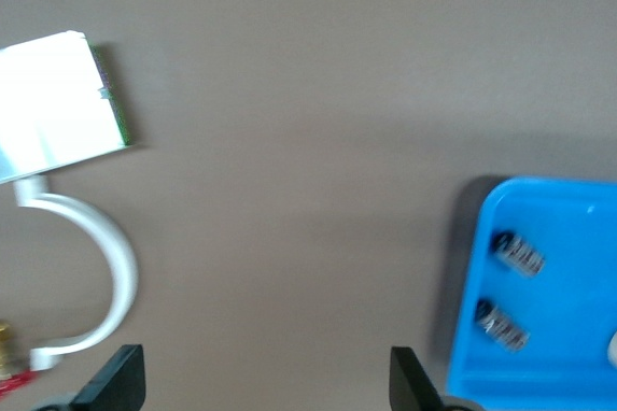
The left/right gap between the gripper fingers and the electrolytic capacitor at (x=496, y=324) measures 22.5 cm right.
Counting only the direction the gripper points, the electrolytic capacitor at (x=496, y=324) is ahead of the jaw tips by 26.8 cm.
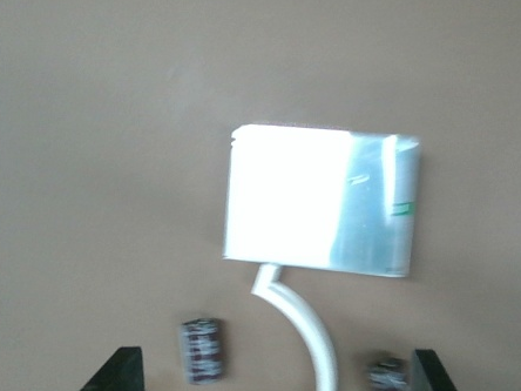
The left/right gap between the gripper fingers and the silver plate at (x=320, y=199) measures 2.1 cm right.
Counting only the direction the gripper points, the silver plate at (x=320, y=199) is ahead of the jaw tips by 17.3 cm.
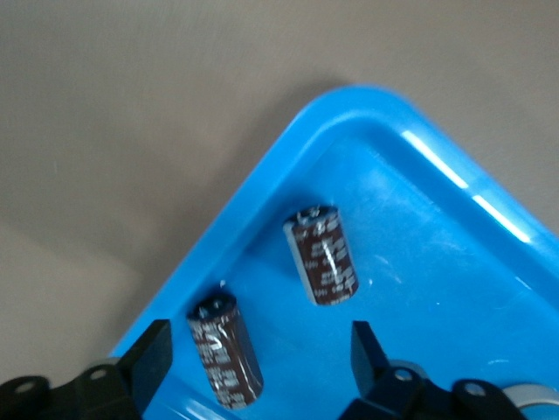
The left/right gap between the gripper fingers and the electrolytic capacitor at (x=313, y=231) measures 2.5 cm right.
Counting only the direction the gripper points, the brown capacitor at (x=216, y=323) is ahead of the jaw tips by 1.7 cm.
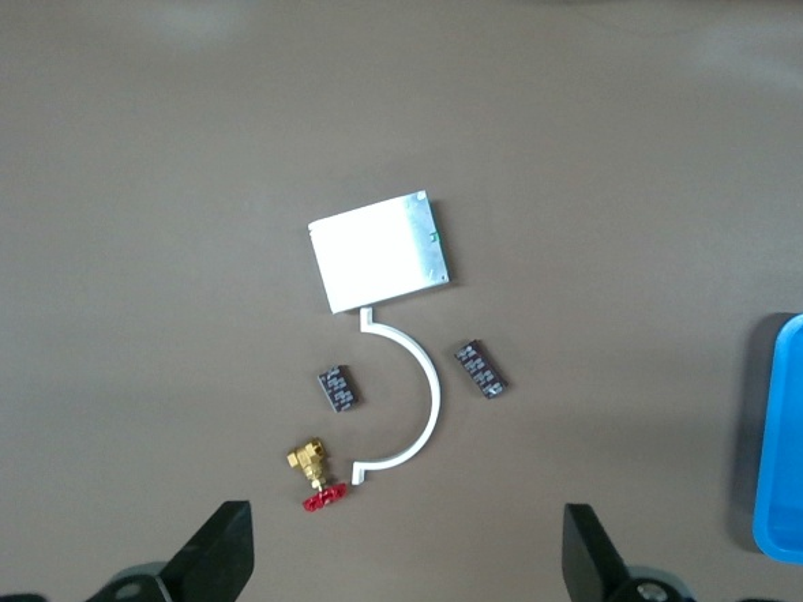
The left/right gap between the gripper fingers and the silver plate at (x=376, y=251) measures 5.7 cm left.
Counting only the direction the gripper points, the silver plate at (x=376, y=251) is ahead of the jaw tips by 40.3 cm.
